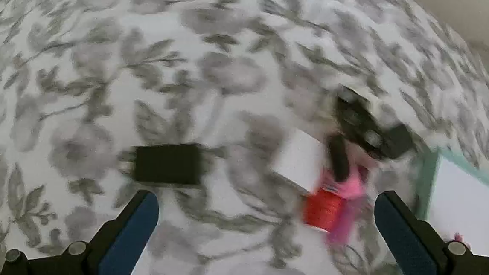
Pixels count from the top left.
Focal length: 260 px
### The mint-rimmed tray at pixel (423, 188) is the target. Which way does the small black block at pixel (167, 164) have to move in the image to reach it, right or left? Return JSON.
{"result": "right"}

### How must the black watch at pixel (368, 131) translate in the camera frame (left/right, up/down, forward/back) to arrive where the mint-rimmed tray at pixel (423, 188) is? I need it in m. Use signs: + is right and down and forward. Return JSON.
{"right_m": 0.089, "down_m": 0.064, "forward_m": 0.045}

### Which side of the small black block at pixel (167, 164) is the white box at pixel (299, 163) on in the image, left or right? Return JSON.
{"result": "right"}

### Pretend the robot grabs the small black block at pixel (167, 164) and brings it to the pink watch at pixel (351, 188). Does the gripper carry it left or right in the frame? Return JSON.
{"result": "right"}

